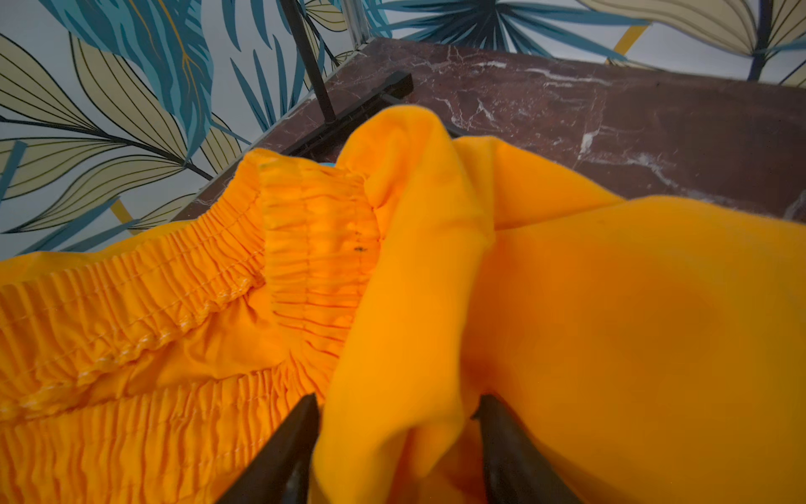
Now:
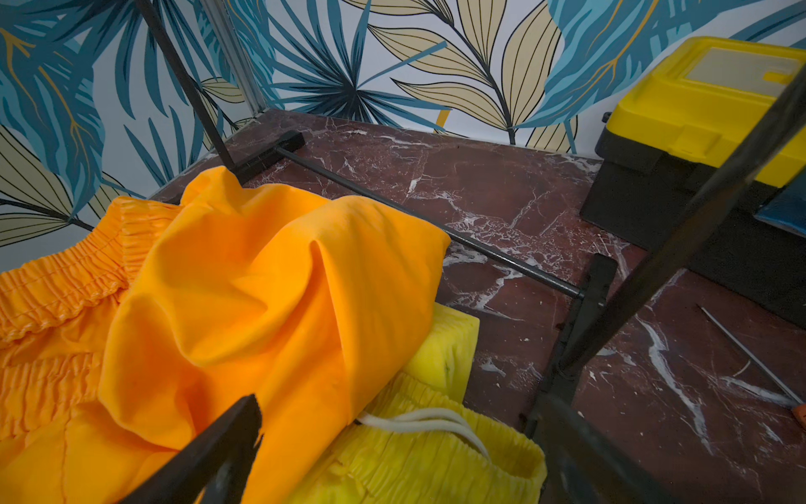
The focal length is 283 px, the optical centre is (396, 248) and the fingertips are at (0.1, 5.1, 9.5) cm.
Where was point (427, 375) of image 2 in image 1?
out of view
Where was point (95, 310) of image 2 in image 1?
[222, 316]
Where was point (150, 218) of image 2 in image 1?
[304, 194]
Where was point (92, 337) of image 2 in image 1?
[220, 354]
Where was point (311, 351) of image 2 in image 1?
out of view
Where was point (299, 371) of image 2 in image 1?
out of view
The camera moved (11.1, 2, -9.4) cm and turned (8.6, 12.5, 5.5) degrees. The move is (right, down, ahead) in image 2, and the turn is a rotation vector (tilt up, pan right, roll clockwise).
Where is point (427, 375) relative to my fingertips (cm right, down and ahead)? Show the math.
In image 1: out of view, so can't triangulate
Estimated depth ~ 18.7 cm
Right of the camera ~ 2.1 cm
Down from the camera ~ 7.8 cm
From the fingertips = (right, down, depth) - fingertips = (2.1, 7.8, 18.7) - (0.1, 5.1, 9.5) = (2.0, 2.7, 9.2) cm
Between the fingers? no
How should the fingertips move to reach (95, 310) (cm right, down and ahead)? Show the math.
In image 1: (222, 316)
Lens distortion: small
Corrected for the turn = (222, 316) rotated by (-8.6, -12.5, -5.5) degrees = (119, 406)
Parallax in y = 406 - 310 = 96 px
Pixels from centre = 406 - 248 = 158 px
Depth = (focal length * move down - pixels from centre * move ahead) / parallax = (283 * 2 - 158 * (-9.4)) / 96 = (566 - (-1485.2)) / 96 = 2051.2 / 96 = 21.4 cm
Right of the camera ~ -22.8 cm
Down from the camera ~ 4.4 cm
From the fingertips = (right, down, depth) - fingertips = (-22.8, 4.4, 21.4) - (0.1, 5.1, 9.5) = (-22.9, -0.7, 11.9) cm
Between the fingers? no
